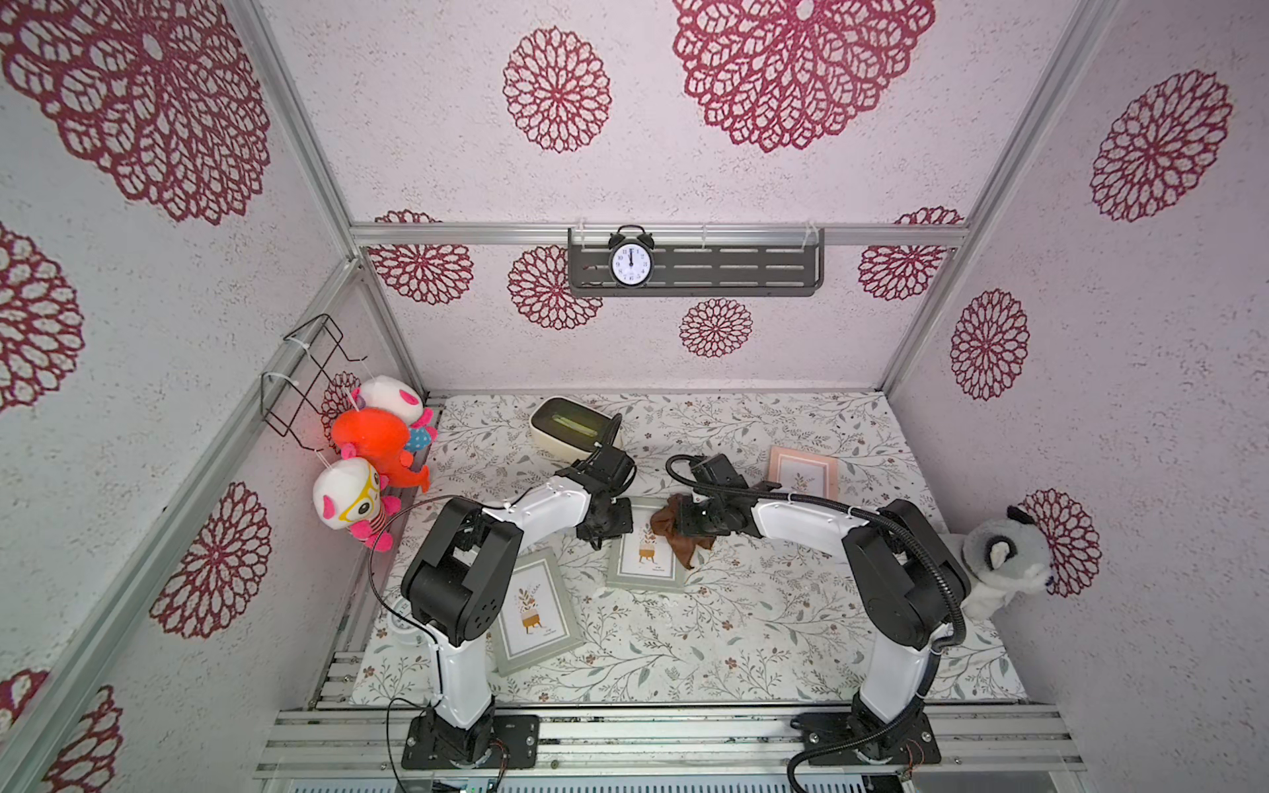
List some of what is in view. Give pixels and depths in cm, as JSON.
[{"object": "aluminium base rail", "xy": [572, 737], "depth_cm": 76.7}]
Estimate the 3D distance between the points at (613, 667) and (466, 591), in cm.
42.5
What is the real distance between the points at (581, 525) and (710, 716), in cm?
38.8
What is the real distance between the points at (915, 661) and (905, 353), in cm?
83.1
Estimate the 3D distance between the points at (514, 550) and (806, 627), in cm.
60.2
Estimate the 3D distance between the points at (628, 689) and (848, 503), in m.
0.590
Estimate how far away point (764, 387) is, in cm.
128.0
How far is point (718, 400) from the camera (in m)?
1.230
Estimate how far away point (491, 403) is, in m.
1.223
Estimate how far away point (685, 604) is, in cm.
89.8
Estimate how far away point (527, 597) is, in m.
0.896
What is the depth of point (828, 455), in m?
1.112
